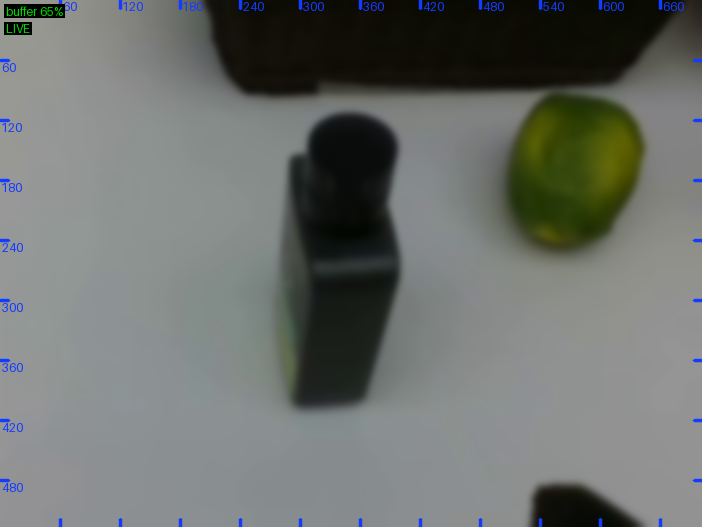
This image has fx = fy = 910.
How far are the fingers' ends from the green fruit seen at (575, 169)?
approx. 14.2 inches
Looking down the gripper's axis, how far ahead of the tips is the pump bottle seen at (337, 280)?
approx. 8.2 inches
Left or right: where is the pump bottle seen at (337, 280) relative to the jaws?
right
